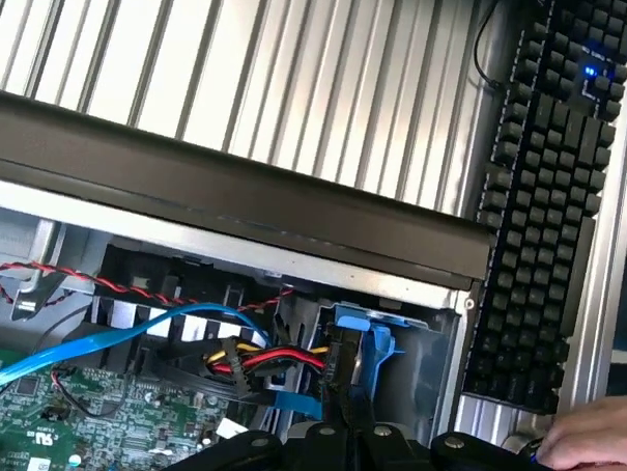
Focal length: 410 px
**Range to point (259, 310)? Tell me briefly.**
It's roughly 9.7 in from the lens.

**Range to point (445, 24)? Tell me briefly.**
It's roughly 16.1 in from the lens.

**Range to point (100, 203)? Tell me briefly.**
It's roughly 6.8 in from the lens.

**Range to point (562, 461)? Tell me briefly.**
It's roughly 12.5 in from the lens.

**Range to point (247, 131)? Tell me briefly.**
It's roughly 14.1 in from the lens.

